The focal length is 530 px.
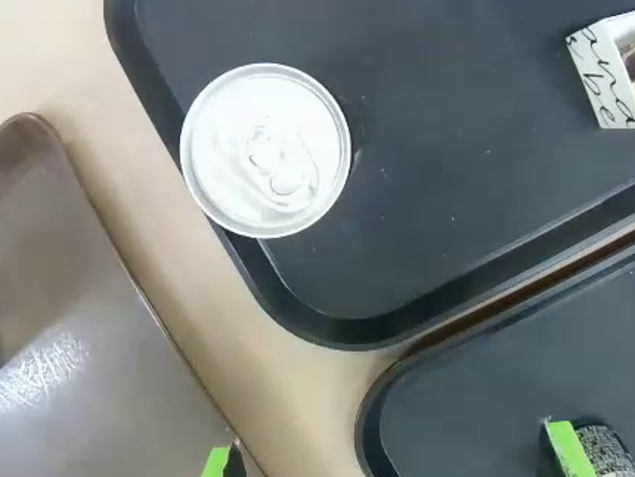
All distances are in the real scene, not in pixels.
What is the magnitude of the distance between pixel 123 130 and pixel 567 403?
0.298m

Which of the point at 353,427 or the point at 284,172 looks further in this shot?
the point at 353,427

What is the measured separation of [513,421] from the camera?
28.4 centimetres

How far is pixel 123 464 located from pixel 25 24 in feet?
0.945

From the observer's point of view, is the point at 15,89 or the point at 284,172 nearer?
the point at 284,172

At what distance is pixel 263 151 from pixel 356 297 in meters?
0.140

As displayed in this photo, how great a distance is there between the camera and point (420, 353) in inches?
10.99

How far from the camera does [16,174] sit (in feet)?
0.947

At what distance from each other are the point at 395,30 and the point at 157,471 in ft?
0.993

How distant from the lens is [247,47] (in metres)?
0.259

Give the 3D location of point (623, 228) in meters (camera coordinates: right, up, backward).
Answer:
(0.165, 0.010, -0.256)

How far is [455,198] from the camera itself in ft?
0.863

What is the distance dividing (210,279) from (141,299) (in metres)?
0.044

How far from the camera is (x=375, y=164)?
26.4cm

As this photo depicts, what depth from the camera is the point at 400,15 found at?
247 mm

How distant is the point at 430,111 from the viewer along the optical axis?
256 mm

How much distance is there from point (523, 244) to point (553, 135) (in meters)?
0.059

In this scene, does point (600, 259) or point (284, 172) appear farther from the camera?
point (600, 259)

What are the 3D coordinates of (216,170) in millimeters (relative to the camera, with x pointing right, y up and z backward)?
(-31, 21, -159)

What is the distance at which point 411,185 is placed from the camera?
26.4 cm

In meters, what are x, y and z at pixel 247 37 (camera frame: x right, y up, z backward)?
(-0.036, 0.102, -0.258)
